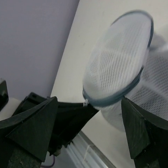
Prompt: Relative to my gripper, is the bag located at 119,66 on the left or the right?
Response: right

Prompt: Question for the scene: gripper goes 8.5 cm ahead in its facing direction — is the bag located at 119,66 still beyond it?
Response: no

